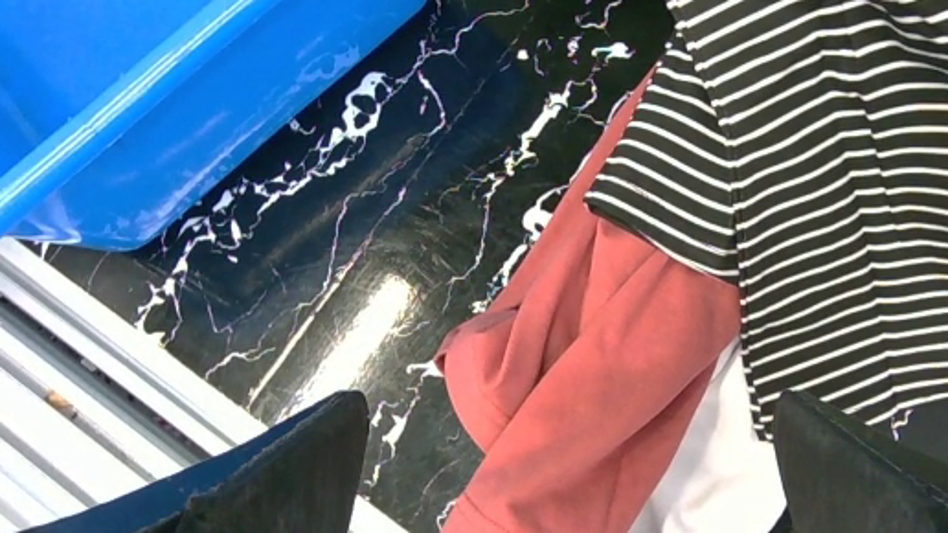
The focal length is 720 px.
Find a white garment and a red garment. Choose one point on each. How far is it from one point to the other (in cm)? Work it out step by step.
White garment: pixel (719, 498), depth ≈ 36.1 cm
Red garment: pixel (579, 377), depth ≈ 33.6 cm
Gap in the image plane ≈ 9.4 cm
Depth gap = 36.1 - 33.6 = 2.5 cm
Total distance = sqrt(gap in the image plane^2 + depth gap^2) = sqrt(9.4^2 + 2.5^2) = 9.7 cm
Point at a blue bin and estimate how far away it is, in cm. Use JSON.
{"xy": [175, 6], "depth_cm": 43.8}
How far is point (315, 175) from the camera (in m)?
0.418
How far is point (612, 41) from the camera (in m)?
0.420
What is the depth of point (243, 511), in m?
0.094
